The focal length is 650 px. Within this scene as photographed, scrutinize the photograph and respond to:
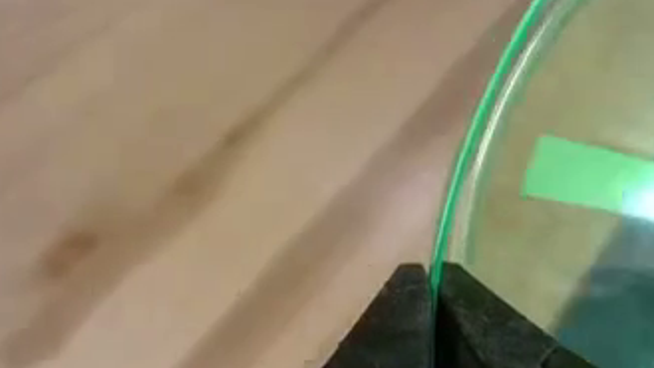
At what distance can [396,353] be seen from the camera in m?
0.07

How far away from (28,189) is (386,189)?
12.6 cm

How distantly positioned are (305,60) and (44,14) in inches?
3.09

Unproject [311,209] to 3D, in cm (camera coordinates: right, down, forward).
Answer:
(-0.5, 0.9, 22.5)

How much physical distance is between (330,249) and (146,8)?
106mm

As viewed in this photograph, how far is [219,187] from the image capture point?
200 millimetres

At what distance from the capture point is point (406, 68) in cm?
23.7

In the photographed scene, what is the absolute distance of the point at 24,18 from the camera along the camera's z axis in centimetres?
15.6

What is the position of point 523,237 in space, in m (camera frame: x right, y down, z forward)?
(0.038, 0.010, 0.122)

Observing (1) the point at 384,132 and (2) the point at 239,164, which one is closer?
(2) the point at 239,164

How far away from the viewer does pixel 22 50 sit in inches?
6.19

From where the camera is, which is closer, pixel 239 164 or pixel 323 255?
pixel 239 164

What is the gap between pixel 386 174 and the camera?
0.800 ft

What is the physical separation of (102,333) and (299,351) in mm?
76

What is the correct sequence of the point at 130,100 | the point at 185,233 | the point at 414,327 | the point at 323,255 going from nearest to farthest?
the point at 414,327
the point at 130,100
the point at 185,233
the point at 323,255

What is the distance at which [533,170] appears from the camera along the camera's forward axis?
0.392 ft

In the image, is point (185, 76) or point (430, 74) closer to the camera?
point (185, 76)

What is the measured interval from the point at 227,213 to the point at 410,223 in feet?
0.28

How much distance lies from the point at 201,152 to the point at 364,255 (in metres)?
0.08

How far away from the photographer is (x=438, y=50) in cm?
24.6

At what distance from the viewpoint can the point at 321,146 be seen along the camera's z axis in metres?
0.22

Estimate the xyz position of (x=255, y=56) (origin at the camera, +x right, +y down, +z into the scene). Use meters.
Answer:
(-0.021, -0.038, 0.197)

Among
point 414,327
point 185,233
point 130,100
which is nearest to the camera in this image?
point 414,327
